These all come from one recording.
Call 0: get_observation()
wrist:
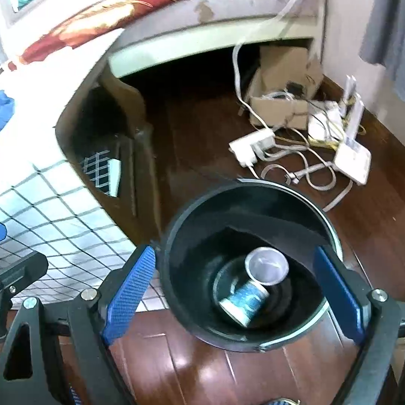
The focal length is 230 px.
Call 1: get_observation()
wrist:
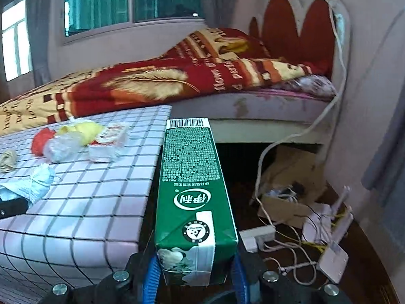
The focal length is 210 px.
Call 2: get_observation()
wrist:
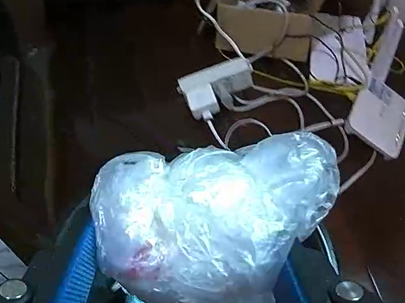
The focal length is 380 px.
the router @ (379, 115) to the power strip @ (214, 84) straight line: 30.8 cm.
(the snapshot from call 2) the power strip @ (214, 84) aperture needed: 8.2 cm.
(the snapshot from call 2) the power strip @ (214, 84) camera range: 67.2 cm.
